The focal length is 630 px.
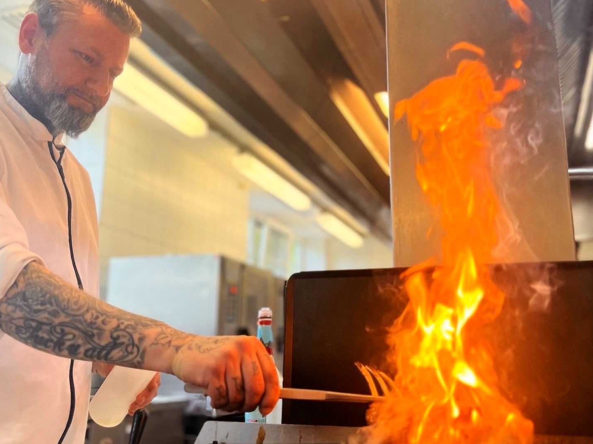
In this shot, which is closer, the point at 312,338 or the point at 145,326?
the point at 145,326

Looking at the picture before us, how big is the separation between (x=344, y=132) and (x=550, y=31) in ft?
6.08

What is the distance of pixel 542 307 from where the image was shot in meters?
1.37

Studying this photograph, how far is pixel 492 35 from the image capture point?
1651 mm

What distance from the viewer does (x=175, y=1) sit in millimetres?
1996

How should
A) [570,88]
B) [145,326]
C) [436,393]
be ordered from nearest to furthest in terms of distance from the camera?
[145,326] < [436,393] < [570,88]

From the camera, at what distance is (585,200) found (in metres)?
6.10

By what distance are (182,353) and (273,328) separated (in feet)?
16.4

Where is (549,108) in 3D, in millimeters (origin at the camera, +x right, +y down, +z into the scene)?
(622, -280, 1560)

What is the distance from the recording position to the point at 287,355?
157cm

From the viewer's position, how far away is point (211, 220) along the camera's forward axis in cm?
616

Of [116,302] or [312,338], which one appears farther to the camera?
[116,302]

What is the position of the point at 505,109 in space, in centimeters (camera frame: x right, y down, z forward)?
(52, -28, 159)

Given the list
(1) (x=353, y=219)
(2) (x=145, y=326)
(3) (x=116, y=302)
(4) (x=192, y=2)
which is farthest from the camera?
(1) (x=353, y=219)

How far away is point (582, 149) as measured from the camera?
184 inches

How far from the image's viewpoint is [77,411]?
54.0 inches

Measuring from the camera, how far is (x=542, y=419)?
52.2 inches

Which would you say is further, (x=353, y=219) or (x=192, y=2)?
(x=353, y=219)

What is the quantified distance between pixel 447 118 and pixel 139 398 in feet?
3.37

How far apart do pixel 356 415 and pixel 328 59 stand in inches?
73.1

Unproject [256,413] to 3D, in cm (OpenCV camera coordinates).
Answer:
(-11, 52, 175)

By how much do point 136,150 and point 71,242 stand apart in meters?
3.76

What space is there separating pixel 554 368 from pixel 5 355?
3.60ft
